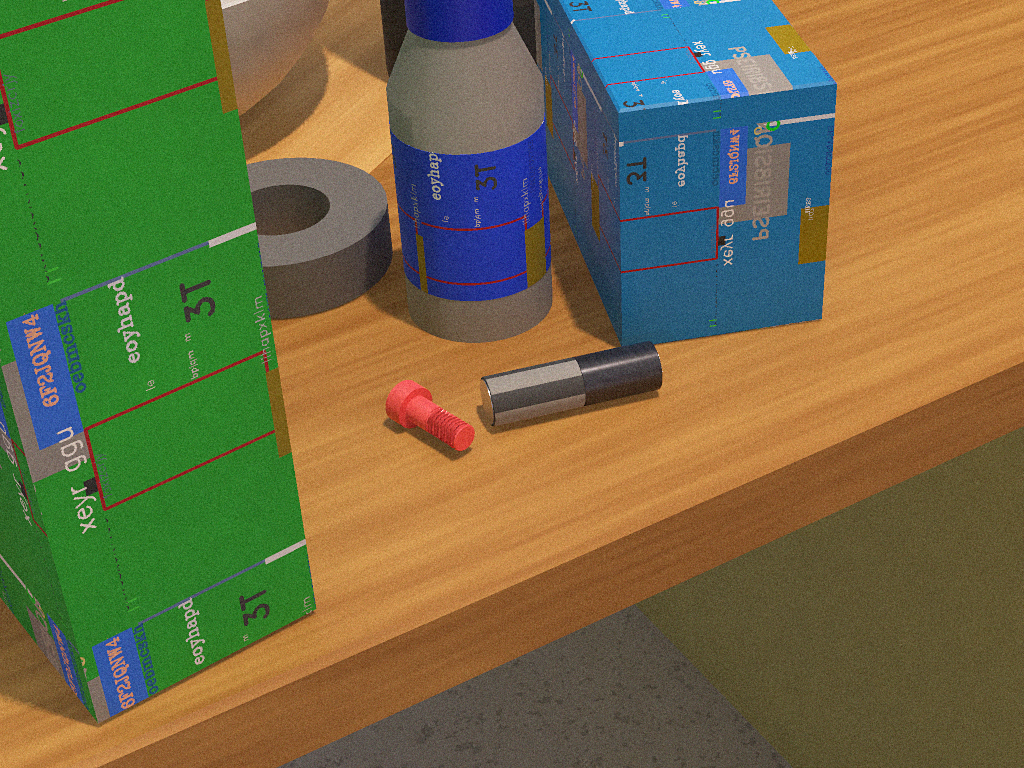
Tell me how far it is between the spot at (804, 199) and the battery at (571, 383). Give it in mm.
86
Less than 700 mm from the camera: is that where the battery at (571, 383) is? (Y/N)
Y
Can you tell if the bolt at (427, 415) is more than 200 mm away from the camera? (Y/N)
Y
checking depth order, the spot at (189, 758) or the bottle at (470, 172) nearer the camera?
spot at (189, 758)
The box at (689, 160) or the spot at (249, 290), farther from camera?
box at (689, 160)
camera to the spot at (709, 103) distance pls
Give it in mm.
474
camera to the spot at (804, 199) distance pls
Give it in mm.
497
